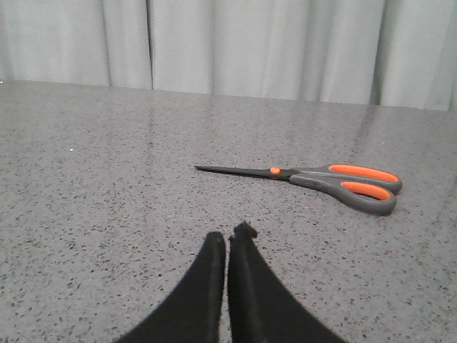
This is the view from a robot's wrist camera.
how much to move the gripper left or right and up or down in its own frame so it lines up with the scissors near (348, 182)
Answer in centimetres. The gripper should go 11.6 cm to the right and 6.7 cm down.
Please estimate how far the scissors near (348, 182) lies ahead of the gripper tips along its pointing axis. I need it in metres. It's 0.205 m.
